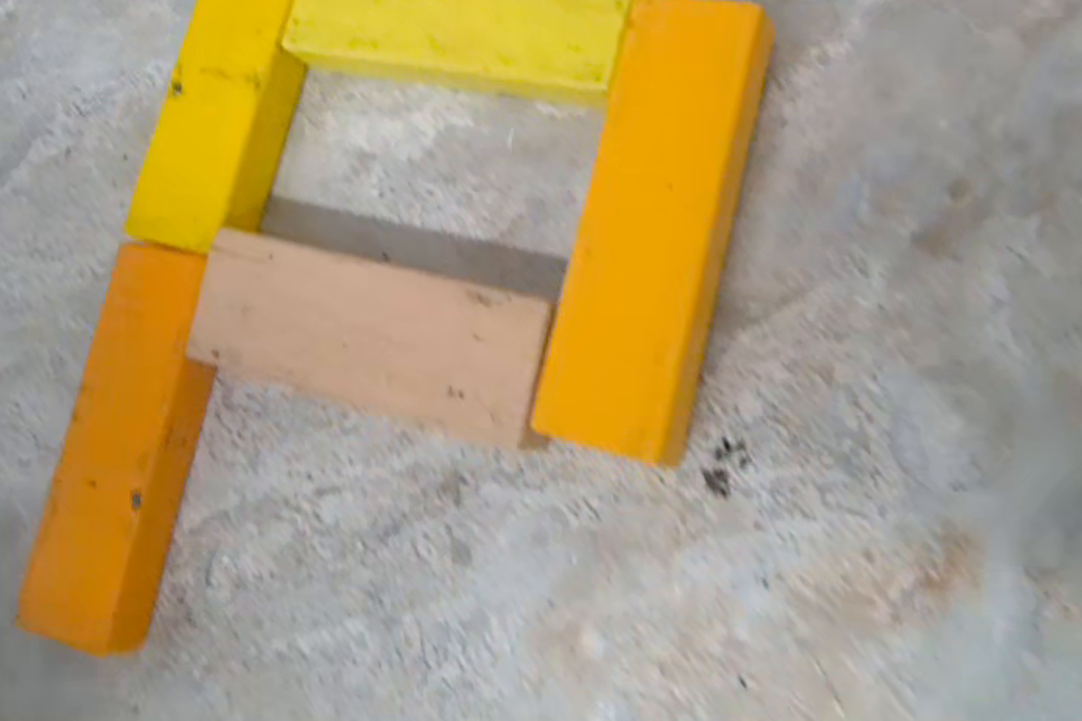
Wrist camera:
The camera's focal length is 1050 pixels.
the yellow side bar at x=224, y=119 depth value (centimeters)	26.6
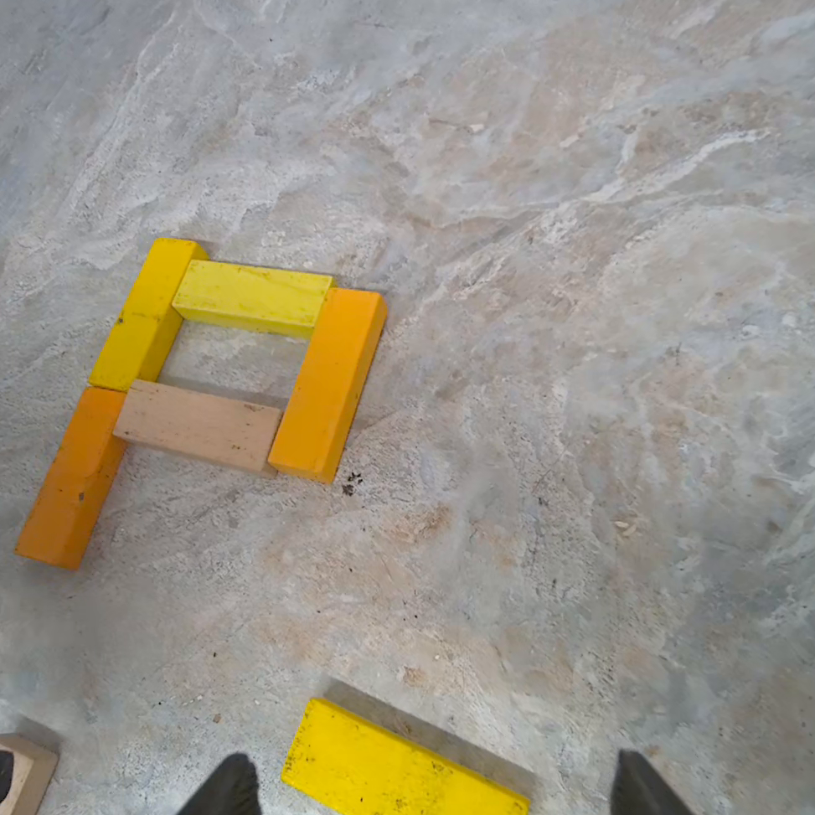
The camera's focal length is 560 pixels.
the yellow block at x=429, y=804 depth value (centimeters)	20.6
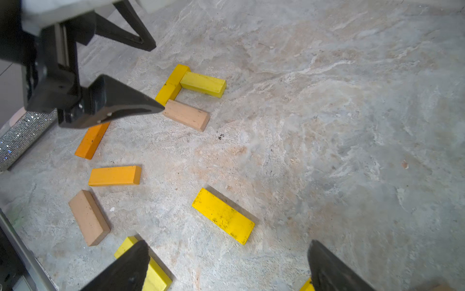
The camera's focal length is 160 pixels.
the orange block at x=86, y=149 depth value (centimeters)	32.2
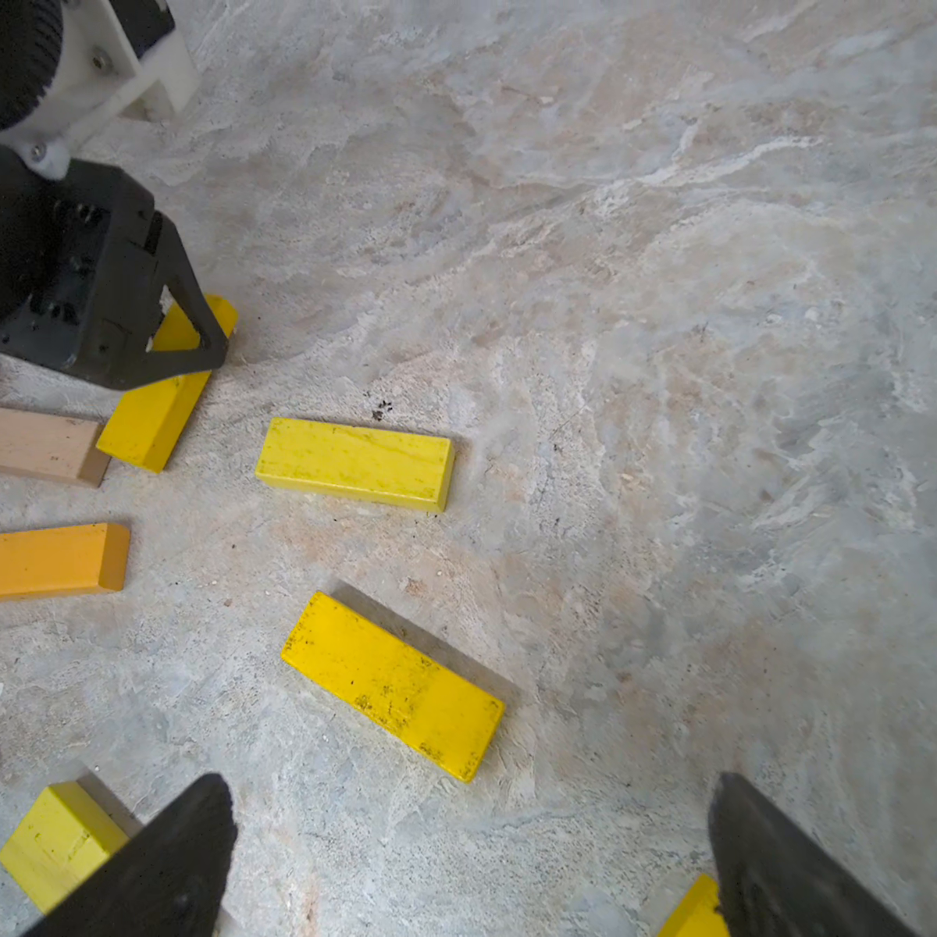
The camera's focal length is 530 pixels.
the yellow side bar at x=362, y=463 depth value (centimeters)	24.4
